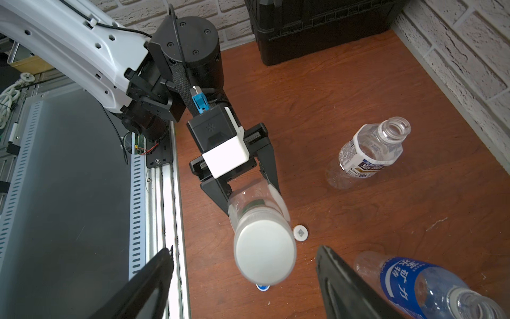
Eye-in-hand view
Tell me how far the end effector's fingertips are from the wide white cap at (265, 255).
1.4 cm
